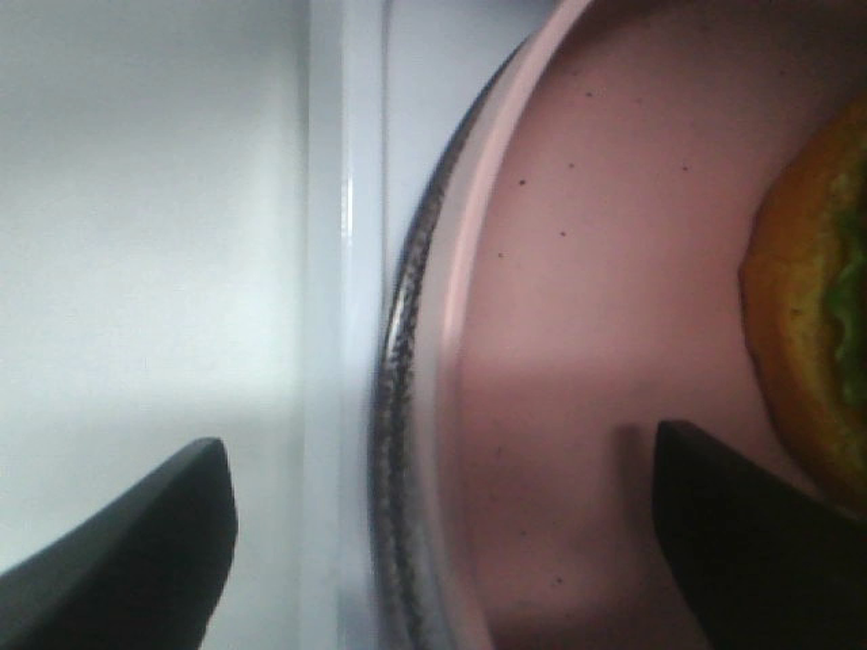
The arm's lateral step to align the jaws with the burger @ (813, 327) is 76 millimeters to the right.
Pointing the TCP at the round pink plate @ (595, 272) means moving it in the image up.
For the fingertips to be even with the burger @ (813, 327), the arm must advance 23 millimeters.
To center on the round pink plate @ (595, 272), the arm must translate right.
The remaining forward travel before the fingers are even with the round pink plate @ (595, 272) is 31 millimeters.
